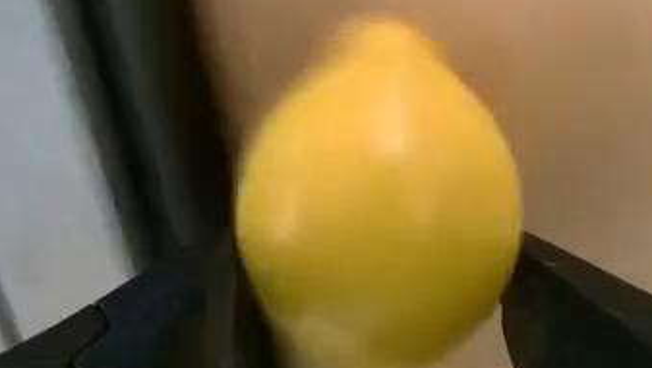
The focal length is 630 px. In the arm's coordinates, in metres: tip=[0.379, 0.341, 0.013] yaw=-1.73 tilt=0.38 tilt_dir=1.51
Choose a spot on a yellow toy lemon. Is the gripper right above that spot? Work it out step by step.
Yellow toy lemon: at (380, 212)
Spot straight below the gripper: (371, 256)
Gap right in the picture: about 0.008 m
Gap up in the picture: about 0.021 m
Picture right, in the arm's axes = (cos(yaw), sin(yaw)) = (cos(-1.73), sin(-1.73)) = (-0.159, -0.987)
Picture up, in the arm's axes = (-sin(yaw), cos(yaw)) = (0.987, -0.159)
Move = gap right * picture right + gap up * picture up = 0.008 * (-0.159, -0.987) + 0.021 * (0.987, -0.159) = (0.019, -0.011) m
New position = tip + move = (0.379, 0.341) + (0.019, -0.011) = (0.398, 0.330) m
Distance to move = sqrt(0.019^2 + (-0.011)^2) = 0.022 m
Lined up (within 0.02 m)? 0.022 >= 0.02, so no
